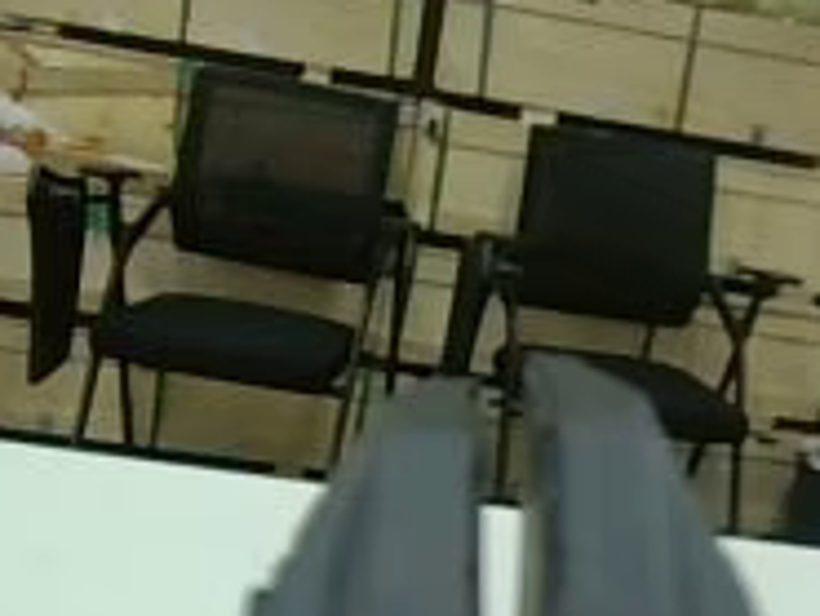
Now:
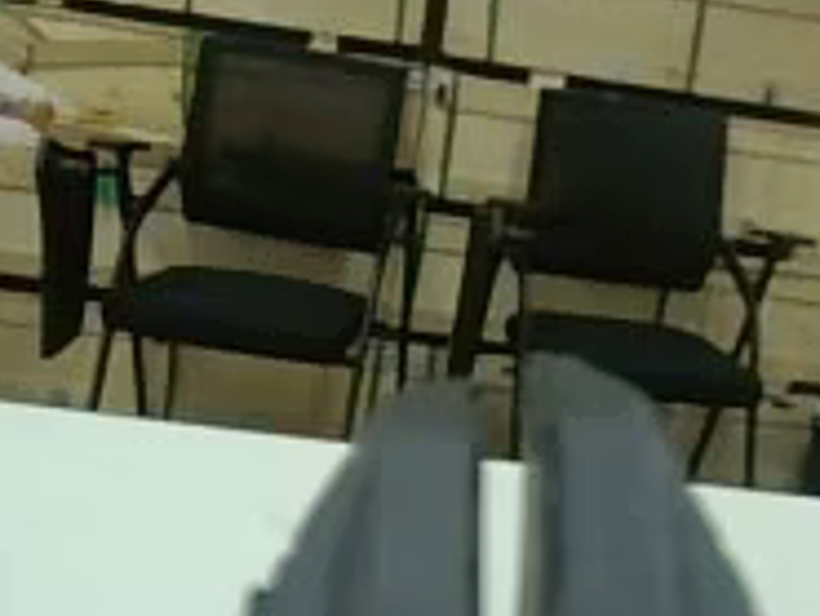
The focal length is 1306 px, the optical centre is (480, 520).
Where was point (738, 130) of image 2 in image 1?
[726, 169]
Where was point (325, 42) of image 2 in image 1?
[317, 74]
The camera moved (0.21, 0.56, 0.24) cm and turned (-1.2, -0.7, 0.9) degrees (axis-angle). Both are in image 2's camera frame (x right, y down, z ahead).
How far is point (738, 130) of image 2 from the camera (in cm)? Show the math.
In image 1: (726, 169)
Lens distortion: small
Corrected for the turn = (726, 169) rotated by (1.2, 0.7, -0.9) degrees = (738, 135)
Disparity in y = 135 − 130 = 5 px, too small to triangulate
Depth ≈ 275.3 cm
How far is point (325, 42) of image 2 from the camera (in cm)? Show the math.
In image 1: (317, 74)
Lens distortion: small
Corrected for the turn = (317, 74) rotated by (1.2, 0.7, -0.9) degrees = (325, 46)
Disparity in y = 46 − 42 = 4 px, too small to triangulate
Depth ≈ 284.1 cm
